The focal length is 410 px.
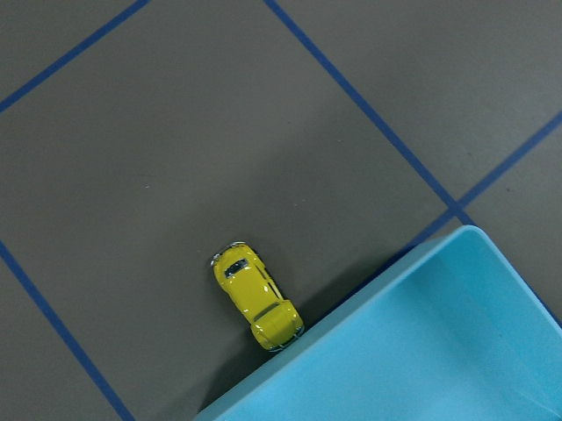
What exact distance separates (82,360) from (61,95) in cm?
29.4

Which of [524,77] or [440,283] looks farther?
[524,77]

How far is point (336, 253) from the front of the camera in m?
0.439

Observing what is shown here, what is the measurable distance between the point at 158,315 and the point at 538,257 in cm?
41.2

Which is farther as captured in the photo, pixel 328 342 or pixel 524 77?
pixel 524 77

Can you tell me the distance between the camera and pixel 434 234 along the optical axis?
44.1 cm

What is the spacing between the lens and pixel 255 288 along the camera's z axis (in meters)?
0.409

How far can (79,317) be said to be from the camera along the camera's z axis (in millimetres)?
432

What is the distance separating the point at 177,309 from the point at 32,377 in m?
0.166

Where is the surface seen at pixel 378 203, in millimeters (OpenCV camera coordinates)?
(108, -7, 445)

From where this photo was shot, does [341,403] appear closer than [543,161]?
Yes

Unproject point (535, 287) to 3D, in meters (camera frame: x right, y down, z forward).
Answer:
(0.273, 0.083, 0.433)

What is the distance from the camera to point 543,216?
1.454ft

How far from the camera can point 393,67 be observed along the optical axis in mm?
465

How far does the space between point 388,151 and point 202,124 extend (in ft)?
0.689

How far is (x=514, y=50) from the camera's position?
46.7 centimetres

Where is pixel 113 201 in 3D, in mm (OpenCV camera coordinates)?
(-183, -10, 447)

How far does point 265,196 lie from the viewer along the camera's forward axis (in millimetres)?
447

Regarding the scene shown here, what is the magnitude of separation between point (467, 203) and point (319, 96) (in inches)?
7.94

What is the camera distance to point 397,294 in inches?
16.87

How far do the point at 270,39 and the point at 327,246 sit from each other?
0.808 feet
